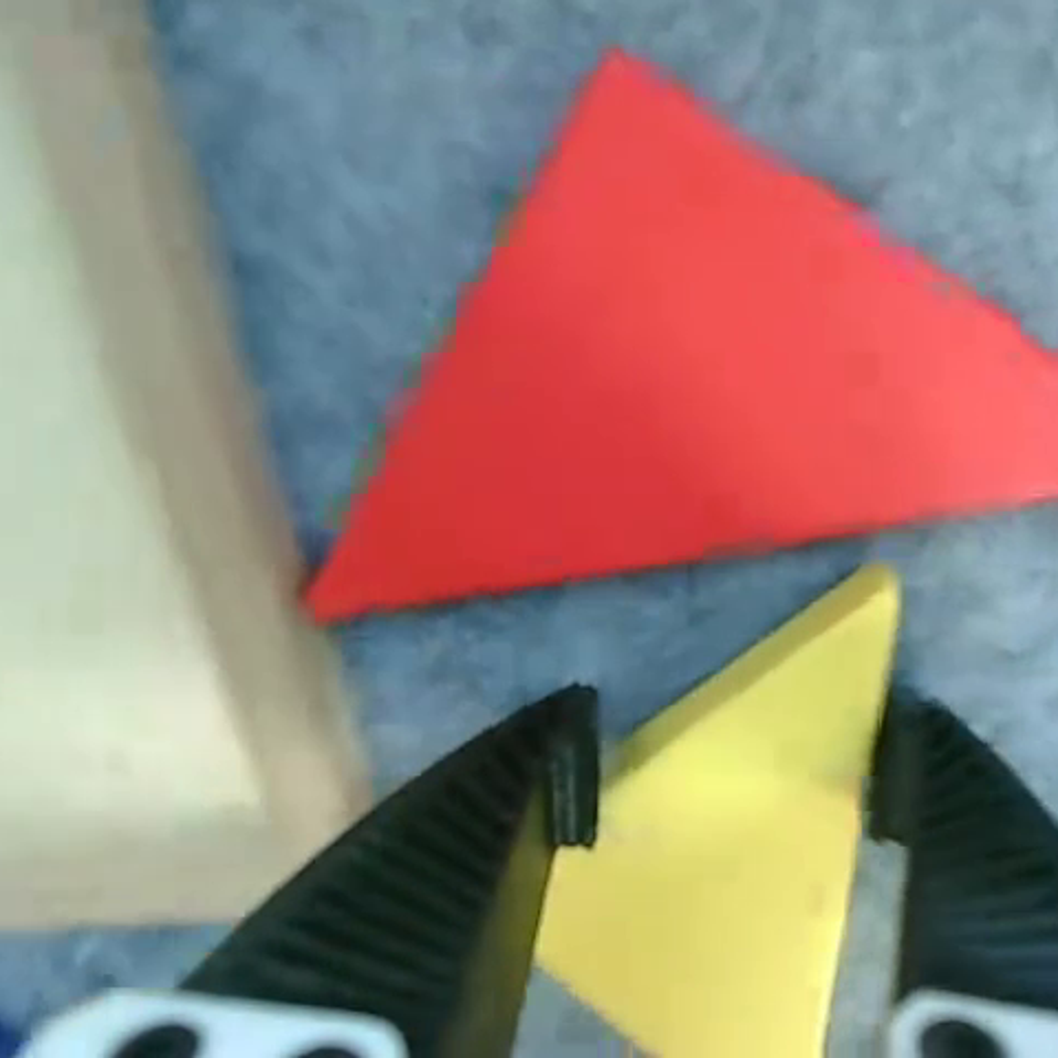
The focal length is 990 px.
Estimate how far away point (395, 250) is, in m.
0.102
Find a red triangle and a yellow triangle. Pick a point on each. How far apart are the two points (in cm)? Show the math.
Red triangle: pixel (721, 422), depth ≈ 9.9 cm
Yellow triangle: pixel (732, 862), depth ≈ 12.3 cm
Offset in the image plane ≈ 5.2 cm
Depth offset = 12.3 − 9.9 = 2.4 cm
Straight-line distance = √(offset in the image plane² + depth offset²) = √(5.2² + 2.4²) = 5.7 cm
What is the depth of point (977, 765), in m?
0.105
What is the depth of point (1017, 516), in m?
0.112
